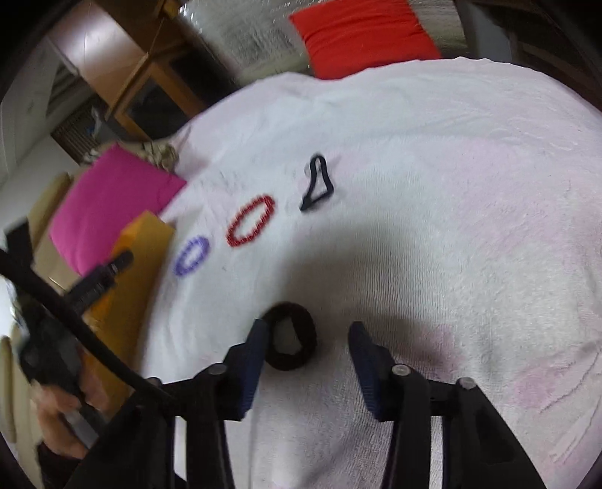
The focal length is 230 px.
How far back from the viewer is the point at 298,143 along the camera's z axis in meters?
0.29

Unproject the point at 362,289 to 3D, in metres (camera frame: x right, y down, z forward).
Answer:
(0.037, 0.016, 0.145)

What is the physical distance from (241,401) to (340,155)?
22.9 cm

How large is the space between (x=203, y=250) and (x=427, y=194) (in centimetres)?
24.9

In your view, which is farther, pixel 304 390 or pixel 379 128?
pixel 379 128

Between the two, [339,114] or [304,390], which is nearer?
[304,390]

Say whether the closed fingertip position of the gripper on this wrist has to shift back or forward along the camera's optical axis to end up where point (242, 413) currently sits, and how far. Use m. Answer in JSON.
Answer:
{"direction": "back", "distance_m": 0.063}

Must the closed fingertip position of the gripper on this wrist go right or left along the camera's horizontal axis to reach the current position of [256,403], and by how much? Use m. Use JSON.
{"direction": "left", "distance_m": 0.035}

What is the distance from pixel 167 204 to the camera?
0.48 meters

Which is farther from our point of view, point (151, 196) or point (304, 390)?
point (151, 196)

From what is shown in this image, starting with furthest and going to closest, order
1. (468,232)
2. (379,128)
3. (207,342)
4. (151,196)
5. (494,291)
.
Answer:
(151,196) → (379,128) → (207,342) → (468,232) → (494,291)

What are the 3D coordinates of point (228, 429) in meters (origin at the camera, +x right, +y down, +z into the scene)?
(-0.058, 0.124, 0.135)

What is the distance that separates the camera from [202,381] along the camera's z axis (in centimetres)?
7.0

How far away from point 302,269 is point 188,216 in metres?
0.27

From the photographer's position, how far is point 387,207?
165mm

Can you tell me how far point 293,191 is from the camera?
23.3cm

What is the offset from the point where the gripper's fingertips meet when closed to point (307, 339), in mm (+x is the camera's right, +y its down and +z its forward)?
(0, 10, 9)

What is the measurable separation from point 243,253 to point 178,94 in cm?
87.0

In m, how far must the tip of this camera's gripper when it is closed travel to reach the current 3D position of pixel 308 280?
0.05

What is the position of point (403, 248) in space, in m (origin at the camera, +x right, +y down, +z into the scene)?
(0.065, -0.011, 0.144)

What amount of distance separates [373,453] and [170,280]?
0.30m

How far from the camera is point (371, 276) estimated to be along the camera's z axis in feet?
0.48

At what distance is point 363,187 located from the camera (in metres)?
0.19

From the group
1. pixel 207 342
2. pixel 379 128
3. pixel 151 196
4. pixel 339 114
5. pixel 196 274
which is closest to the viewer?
pixel 207 342

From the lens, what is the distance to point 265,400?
0.448ft

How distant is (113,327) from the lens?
23.3cm

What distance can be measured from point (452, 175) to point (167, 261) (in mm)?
365
